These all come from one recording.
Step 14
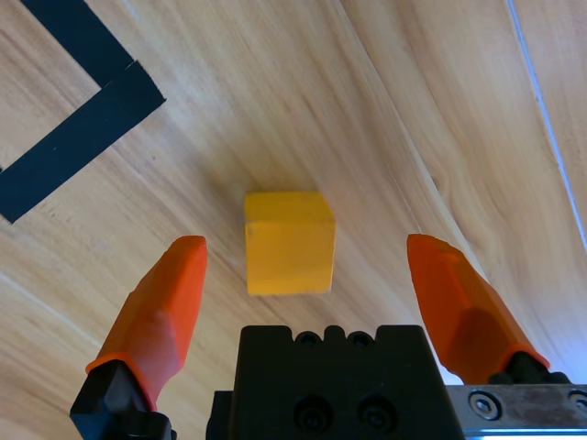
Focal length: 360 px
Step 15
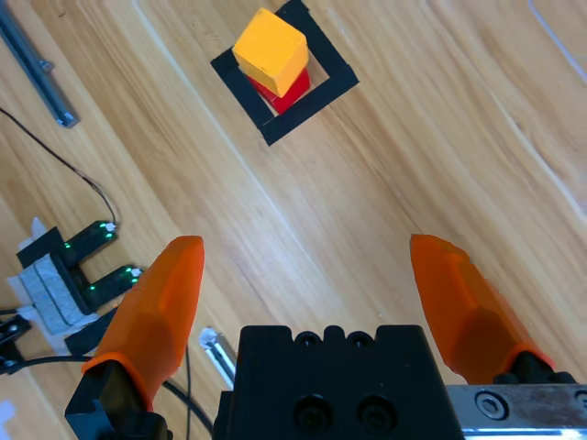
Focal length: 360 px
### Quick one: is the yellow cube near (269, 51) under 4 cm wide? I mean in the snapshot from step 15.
No

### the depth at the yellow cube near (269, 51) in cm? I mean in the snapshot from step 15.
The depth is 25.8 cm.

